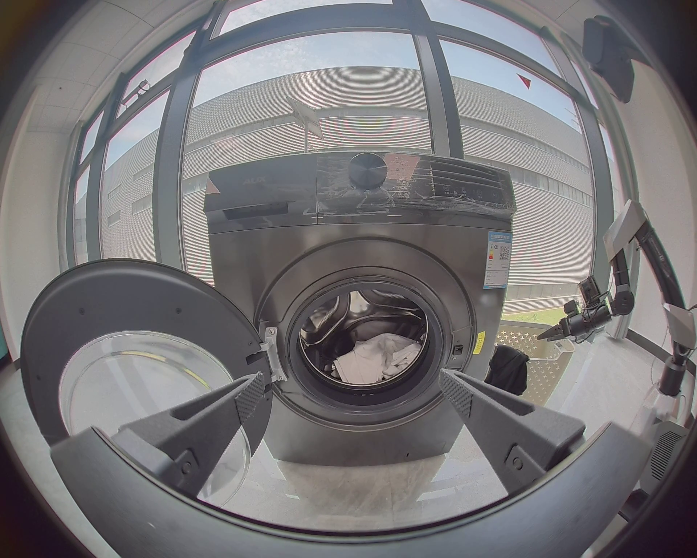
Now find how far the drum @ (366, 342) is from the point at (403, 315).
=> 0.170 m
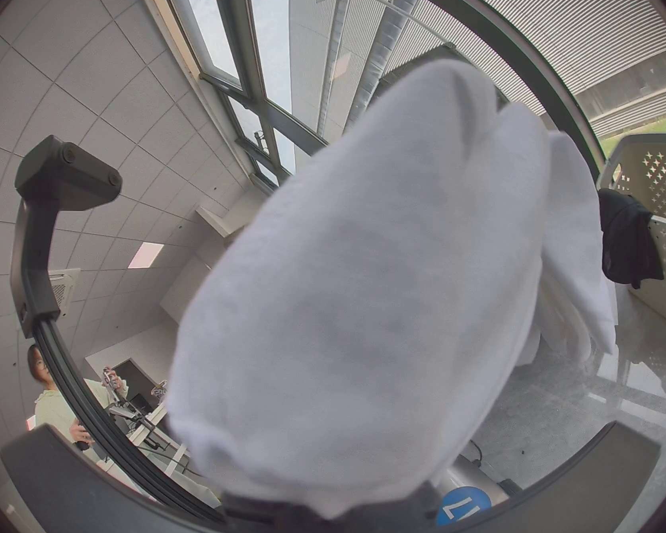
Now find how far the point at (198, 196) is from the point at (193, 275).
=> 2.282 m
